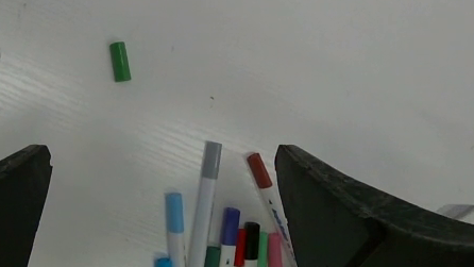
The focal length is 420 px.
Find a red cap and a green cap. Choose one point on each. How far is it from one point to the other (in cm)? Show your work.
Red cap: pixel (258, 170), depth ≈ 36.1 cm
Green cap: pixel (212, 263), depth ≈ 34.0 cm
Offset across the image ≈ 8.4 cm
Depth offset = 36.1 - 34.0 = 2.1 cm
Straight-line distance = √(offset across the image² + depth offset²) = √(8.4² + 2.1²) = 8.7 cm
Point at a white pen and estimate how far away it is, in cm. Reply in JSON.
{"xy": [212, 153], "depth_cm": 34.8}
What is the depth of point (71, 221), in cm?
31.1
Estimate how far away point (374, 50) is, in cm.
41.3
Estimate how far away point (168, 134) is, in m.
0.339
